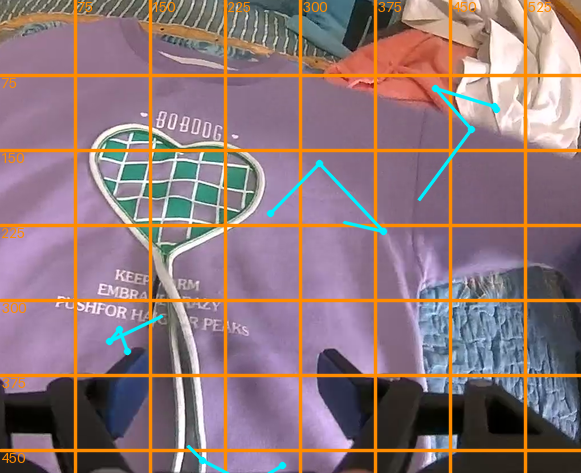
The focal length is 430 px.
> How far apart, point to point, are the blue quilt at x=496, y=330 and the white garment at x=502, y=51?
335 mm
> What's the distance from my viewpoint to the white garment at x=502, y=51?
454 mm
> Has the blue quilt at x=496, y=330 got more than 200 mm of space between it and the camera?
Yes
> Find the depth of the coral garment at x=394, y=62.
509 mm
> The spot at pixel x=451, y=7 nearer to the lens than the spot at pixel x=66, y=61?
No
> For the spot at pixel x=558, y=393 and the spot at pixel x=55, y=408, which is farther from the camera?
The spot at pixel x=558, y=393
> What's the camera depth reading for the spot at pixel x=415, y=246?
365 mm
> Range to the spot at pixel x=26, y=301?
229 mm
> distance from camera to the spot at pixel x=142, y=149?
315 mm
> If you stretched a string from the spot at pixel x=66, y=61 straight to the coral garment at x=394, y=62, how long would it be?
387 mm
